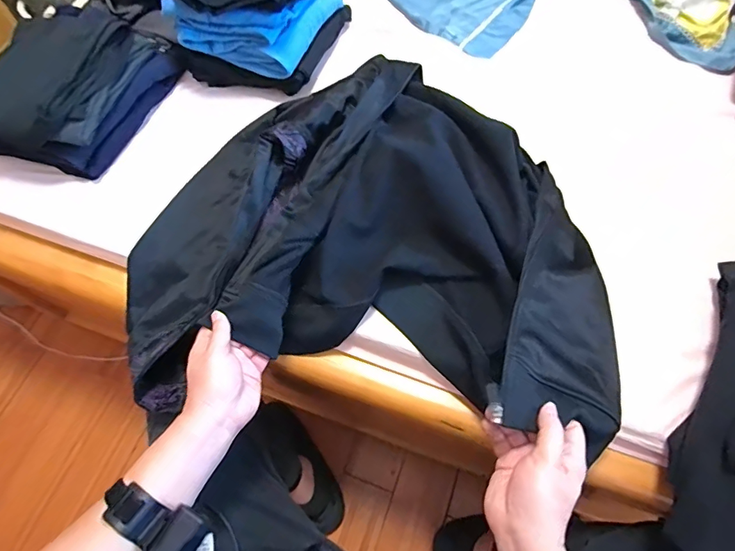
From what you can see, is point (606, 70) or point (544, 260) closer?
point (544, 260)

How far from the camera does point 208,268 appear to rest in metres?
0.63

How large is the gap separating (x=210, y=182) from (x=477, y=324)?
456 millimetres

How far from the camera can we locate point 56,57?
0.67m

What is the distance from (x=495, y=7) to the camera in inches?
33.62

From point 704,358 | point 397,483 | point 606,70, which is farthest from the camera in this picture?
point 397,483

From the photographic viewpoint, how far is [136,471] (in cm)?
42.6

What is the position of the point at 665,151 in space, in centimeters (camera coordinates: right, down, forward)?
(48.4, -20.1, 72.0)

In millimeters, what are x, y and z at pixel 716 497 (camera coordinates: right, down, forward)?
(351, 223, 442)

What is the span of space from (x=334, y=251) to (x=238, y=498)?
33.1cm

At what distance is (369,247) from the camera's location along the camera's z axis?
0.59 metres

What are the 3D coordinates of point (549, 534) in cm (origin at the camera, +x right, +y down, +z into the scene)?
(15.4, 21.8, 37.3)

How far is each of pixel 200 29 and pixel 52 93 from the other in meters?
0.23

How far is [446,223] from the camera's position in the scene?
58.2cm

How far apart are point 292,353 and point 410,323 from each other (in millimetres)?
164

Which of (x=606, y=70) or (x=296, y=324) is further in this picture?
(x=606, y=70)

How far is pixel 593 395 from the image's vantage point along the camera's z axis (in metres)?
0.48

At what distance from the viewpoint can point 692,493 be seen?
0.46 metres

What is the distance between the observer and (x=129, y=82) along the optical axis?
0.72 metres

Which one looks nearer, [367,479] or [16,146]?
[16,146]

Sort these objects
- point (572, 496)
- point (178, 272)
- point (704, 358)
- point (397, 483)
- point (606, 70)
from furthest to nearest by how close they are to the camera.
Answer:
point (397, 483) > point (606, 70) > point (178, 272) > point (704, 358) > point (572, 496)

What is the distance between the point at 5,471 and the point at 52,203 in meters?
0.68

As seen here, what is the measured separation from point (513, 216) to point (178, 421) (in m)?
0.45
